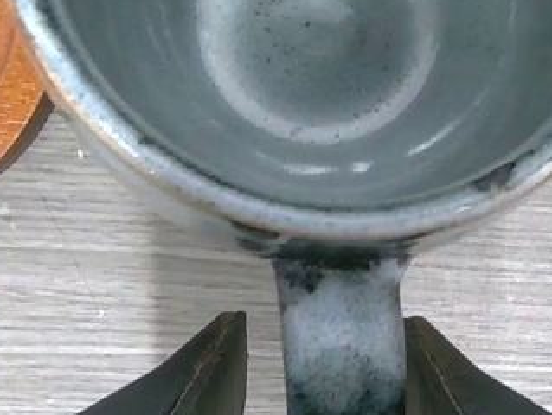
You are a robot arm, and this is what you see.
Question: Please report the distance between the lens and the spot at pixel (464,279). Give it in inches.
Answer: Looks like 6.9 inches.

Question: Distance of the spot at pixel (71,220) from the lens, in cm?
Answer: I'd estimate 17.5 centimeters.

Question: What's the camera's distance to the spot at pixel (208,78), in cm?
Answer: Around 14.7 centimeters.

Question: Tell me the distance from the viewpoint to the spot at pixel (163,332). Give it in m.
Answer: It's roughly 0.177 meters from the lens.

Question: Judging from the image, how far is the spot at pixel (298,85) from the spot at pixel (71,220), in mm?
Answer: Estimated: 68 millimeters.

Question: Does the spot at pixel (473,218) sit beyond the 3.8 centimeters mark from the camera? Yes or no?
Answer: Yes

